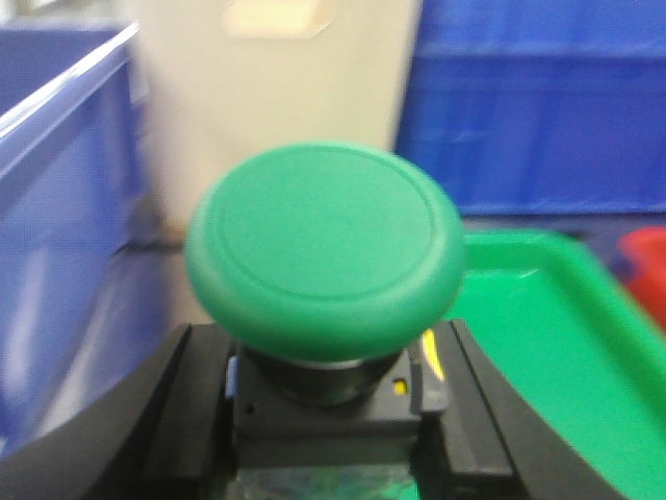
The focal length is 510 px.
Of pixel (339, 452) and pixel (70, 80), which one is farther from the camera?
Options: pixel (70, 80) | pixel (339, 452)
pixel (70, 80)
please estimate depth for pixel (85, 201)
Options: 40.5 cm | 74.7 cm | 137.9 cm
40.5 cm
Which one is more in the foreground, pixel (545, 392) or pixel (104, 149)?
Options: pixel (104, 149) | pixel (545, 392)
pixel (545, 392)
Tell me the distance from the camera to pixel (461, 258).
Options: 7.4 cm | 14.2 cm
7.4 cm
From the camera's point of view, is pixel (219, 197) more than 4 cm away?
Options: No | Yes
Yes
Report the point-to-point distance between pixel (339, 452) and pixel (219, 197).
Options: 5.1 cm | 21.8 cm | 10.5 cm
5.1 cm
